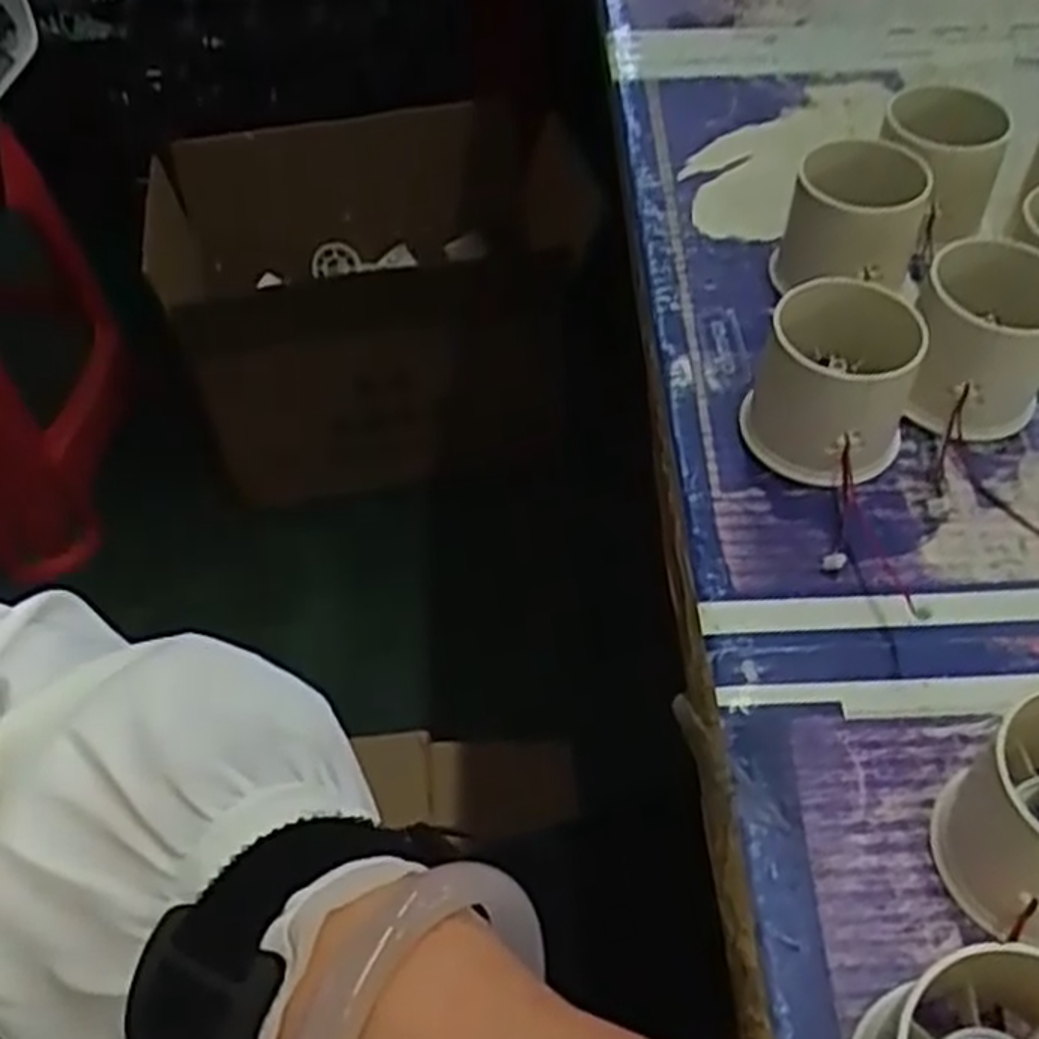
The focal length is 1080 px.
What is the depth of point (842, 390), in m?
0.36
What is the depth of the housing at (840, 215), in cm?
43.5
